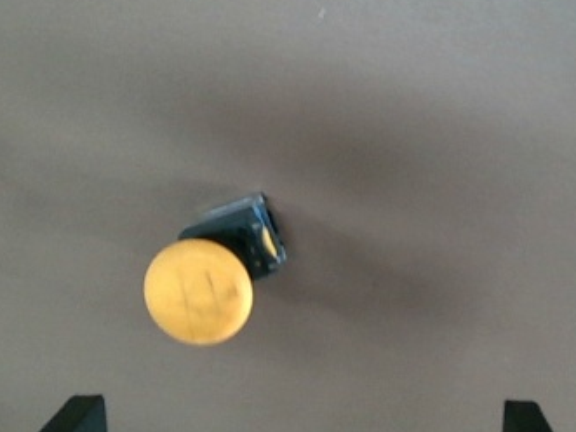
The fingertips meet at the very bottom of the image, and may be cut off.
| the yellow button at x=200, y=288 left/right from fingers | Left by 43 mm. |
| forward distance from the fingertips along the tool axis to the yellow button at x=200, y=288 | 75 mm. |
| Up/down (gripper camera) from the gripper axis to the yellow button at x=200, y=288 | Up. |
